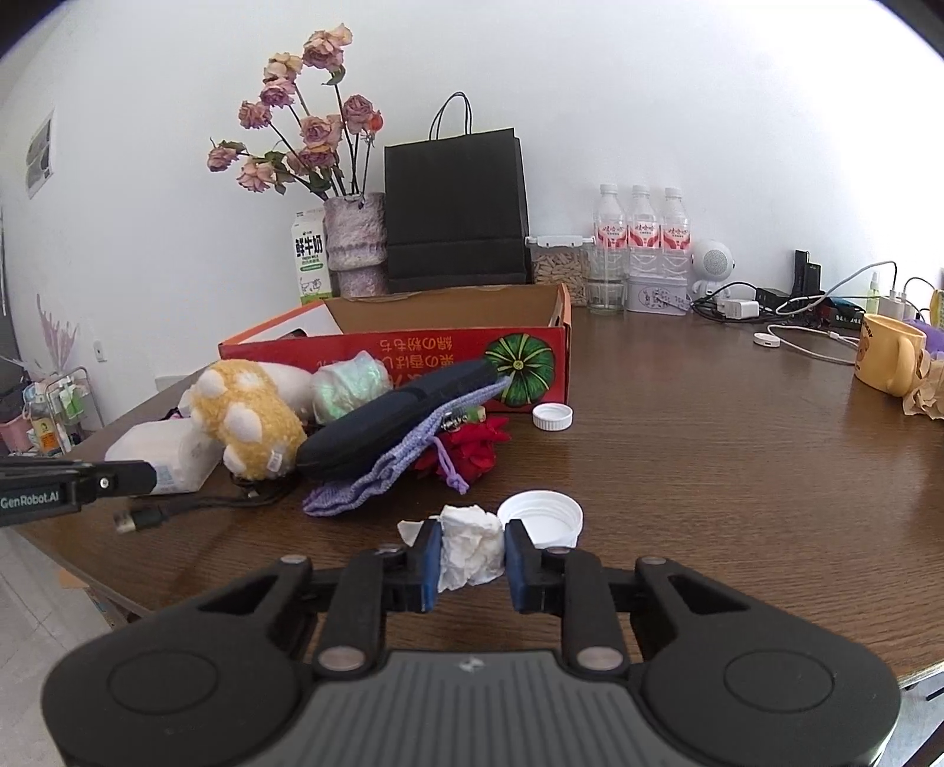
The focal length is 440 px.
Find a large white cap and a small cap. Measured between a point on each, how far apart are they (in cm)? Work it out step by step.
Large white cap: at (540, 520), depth ≈ 20.7 cm
Small cap: at (552, 418), depth ≈ 32.9 cm
Difference across the image ≈ 5.8 cm
Depth difference = 32.9 − 20.7 = 12.2 cm
Straight-line distance = √(difference across the image² + depth difference²) = √(5.8² + 12.2²) = 13.5 cm
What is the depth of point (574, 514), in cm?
20.7
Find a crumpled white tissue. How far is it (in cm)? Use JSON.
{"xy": [469, 540], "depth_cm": 13.4}
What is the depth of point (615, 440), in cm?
30.1
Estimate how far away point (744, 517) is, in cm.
20.9
